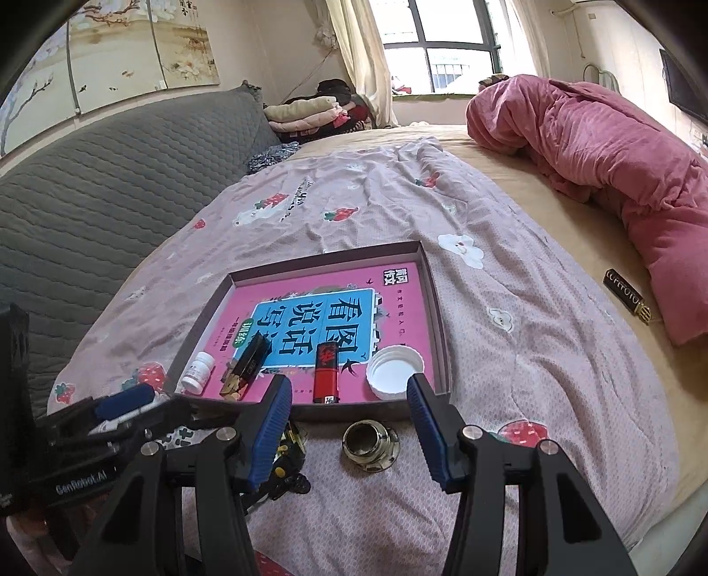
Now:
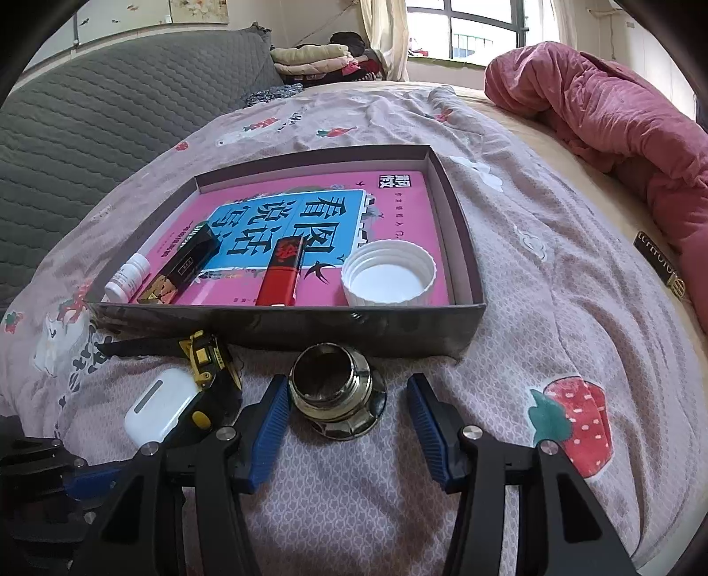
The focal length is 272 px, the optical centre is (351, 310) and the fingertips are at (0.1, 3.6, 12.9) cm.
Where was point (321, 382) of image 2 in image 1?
[362, 442]
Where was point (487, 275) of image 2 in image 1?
[460, 360]
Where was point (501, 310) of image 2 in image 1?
[468, 384]
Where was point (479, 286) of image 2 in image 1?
[454, 371]
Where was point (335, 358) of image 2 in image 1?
[366, 429]
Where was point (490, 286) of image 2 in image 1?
[462, 369]
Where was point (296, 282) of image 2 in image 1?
[337, 378]
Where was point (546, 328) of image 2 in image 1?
[501, 390]
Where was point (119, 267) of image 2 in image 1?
[187, 362]
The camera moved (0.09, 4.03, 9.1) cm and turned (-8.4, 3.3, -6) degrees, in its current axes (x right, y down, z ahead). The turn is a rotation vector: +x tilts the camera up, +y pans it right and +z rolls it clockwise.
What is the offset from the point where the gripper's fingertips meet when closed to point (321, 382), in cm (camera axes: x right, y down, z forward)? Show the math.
Match in image 1: (362, 442)
Lens distortion: too large to triangulate
Depth by eye ~ 10.9 cm
Right of the camera = (x - centre x) * depth / focal length = (321 - 351) * 10.9 / 272 = -1.2 cm
Down from the camera = (y - centre y) * depth / focal length = (382 - 310) * 10.9 / 272 = 2.9 cm
From the fingertips = (right, down, depth) - fingertips = (-1.2, 2.9, 10.9) - (0.1, 3.6, 12.9) = (-1.3, -0.7, -2.0) cm
Between the fingers? maybe
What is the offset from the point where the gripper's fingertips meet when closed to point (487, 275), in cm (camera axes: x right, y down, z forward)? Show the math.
Match in image 1: (460, 360)
Lens distortion: too large to triangulate
Depth by eye ~ 14.6 cm
Right of the camera ~ 8.1 cm
Down from the camera ~ -2.1 cm
From the fingertips = (right, down, depth) - fingertips = (8.1, -2.1, 14.6) - (0.1, 3.6, 12.9) = (8.0, -5.7, 1.7) cm
Between the fingers? no
